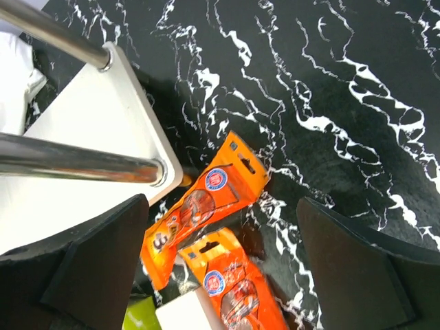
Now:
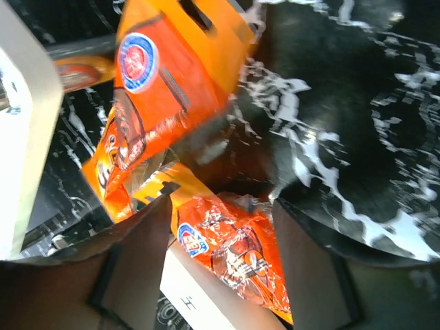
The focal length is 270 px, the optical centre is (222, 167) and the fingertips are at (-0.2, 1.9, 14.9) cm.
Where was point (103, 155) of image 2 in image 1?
[162, 228]
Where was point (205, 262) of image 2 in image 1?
[218, 302]
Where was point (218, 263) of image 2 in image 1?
[224, 305]
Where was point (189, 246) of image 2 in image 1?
[211, 286]
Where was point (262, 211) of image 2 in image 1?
[259, 269]
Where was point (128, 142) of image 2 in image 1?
[201, 213]
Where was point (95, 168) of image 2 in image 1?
[152, 236]
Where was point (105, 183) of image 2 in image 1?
[160, 244]
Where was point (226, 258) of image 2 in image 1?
[231, 302]
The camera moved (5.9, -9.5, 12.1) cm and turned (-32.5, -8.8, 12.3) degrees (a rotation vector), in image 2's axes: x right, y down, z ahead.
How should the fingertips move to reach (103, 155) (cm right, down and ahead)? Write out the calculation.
Same point in image 1: (162, 228)
Lens distortion: small
Without the rotation = (162, 228) rotated by (32.5, 8.8, -12.3) degrees = (202, 79)
Shift in x = 202 - 103 = 99 px
Pixels from centre = 202 - 222 = -20 px
Depth = (focal length * move right - pixels from centre * move ahead) / shift = (270 * 5.9 - (-20) * 12.1) / 99 = (1593 - (-242)) / 99 = 1835 / 99 = 18.5 cm
Right of the camera = (x - centre x) * depth / focal length = (103 - 222) * 18.5 / 270 = -8.2 cm
Down from the camera = (y - centre y) * depth / focal length = (155 - 167) * 18.5 / 270 = -0.8 cm
Offset = (right, down, depth) - fingertips = (-8.2, -0.8, 18.5) - (-0.2, 1.9, 14.9) = (-8.0, -2.7, 3.6) cm
Would the fingertips close on that exact spot? no
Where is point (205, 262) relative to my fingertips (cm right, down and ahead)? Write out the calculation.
Same point in image 1: (218, 302)
Lens distortion: small
Without the rotation = (218, 302) rotated by (32.5, 8.8, -12.3) degrees = (269, 134)
Shift in y = 134 - 262 = -128 px
Pixels from centre = 134 - 167 = -33 px
Depth = (focal length * move down - pixels from centre * move ahead) / shift = (270 * (-9.5) - (-33) * 12.1) / (-128) = (-2565 - (-399.3)) / (-128) = -2165.7 / (-128) = 16.9 cm
Right of the camera = (x - centre x) * depth / focal length = (205 - 222) * 16.9 / 270 = -1.1 cm
Down from the camera = (y - centre y) * depth / focal length = (262 - 167) * 16.9 / 270 = 5.9 cm
Offset = (right, down, depth) - fingertips = (-1.1, 5.9, 16.9) - (-0.2, 1.9, 14.9) = (-0.9, 4.0, 2.0) cm
Would the fingertips close on that exact spot? no
